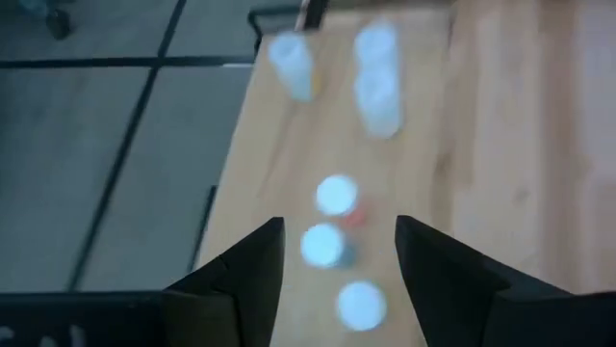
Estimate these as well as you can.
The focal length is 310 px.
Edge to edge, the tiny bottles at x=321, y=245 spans 3 cm.
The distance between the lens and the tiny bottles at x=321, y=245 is 19 cm.
